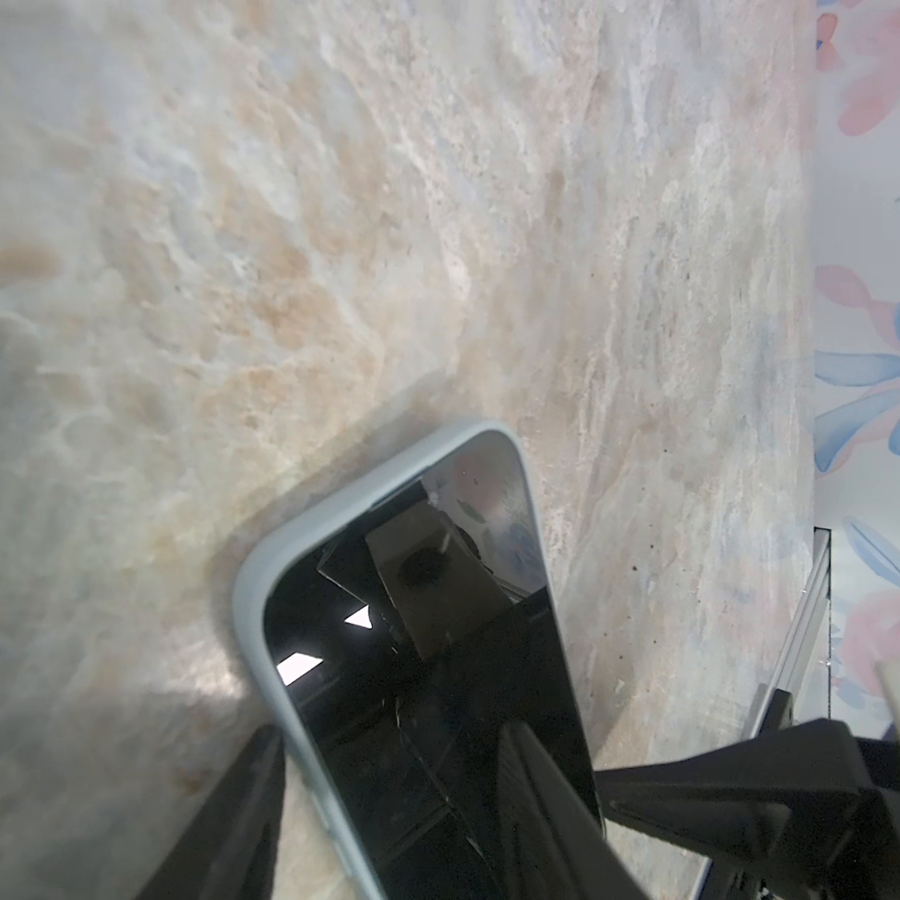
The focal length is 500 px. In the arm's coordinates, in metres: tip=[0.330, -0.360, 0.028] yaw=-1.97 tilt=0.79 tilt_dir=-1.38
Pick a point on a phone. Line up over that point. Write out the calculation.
Phone: pixel (395, 620)
Spot straight below the gripper: (360, 733)
Offset right in the image ≈ 0.008 m
Offset up in the image ≈ 0.020 m
Image right, in the arm's axes = (cos(yaw), sin(yaw)) = (cos(-1.97), sin(-1.97)) = (-0.389, -0.921)
Image up, in the arm's axes = (-sin(yaw), cos(yaw)) = (0.921, -0.389)
Move = offset right × image right + offset up × image up = 0.008 × (-0.389, -0.921) + 0.020 × (0.921, -0.389) = (0.015, -0.015) m
Goal = tip + move = (0.330, -0.360) + (0.015, -0.015) = (0.345, -0.375) m
Length of the move = √(0.015² + (-0.015)²) = 0.021 m
Lined up before moving (within 0.02 m)? 0.021 ≥ 0.02, so no
